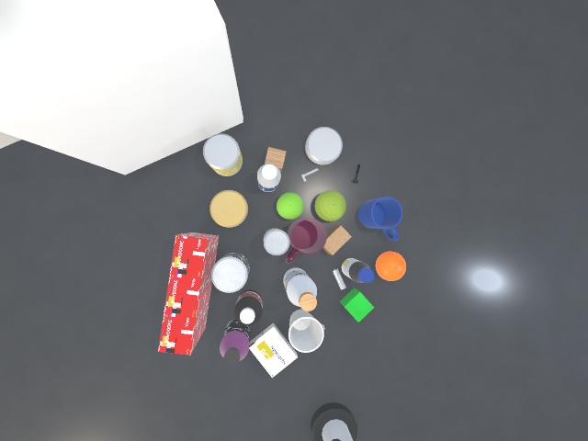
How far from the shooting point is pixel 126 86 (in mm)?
443

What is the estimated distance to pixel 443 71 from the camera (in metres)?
0.85

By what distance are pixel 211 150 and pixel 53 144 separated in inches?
10.61

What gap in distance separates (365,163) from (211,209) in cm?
38.3

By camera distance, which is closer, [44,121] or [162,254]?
[44,121]

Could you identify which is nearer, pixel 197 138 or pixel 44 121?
pixel 44 121

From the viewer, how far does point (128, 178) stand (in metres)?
0.79

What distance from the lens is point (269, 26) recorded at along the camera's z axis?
0.82 meters

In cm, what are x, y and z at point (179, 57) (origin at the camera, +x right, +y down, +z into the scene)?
(-14.5, -20.7, 43.5)

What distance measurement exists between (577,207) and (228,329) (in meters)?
0.93

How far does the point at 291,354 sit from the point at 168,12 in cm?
68.8

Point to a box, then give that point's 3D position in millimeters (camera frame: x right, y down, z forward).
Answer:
[272,350], at (-49, 298, 783)

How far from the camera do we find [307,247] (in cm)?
81.7

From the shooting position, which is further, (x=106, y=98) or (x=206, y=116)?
(x=206, y=116)

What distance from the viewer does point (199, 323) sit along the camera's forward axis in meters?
0.70

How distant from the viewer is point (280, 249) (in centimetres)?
68.2

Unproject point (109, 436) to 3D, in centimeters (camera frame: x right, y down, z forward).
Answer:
(-41.9, 49.3, 77.8)

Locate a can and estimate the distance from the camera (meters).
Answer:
(231, 273), 0.696 meters

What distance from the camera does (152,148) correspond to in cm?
70.0
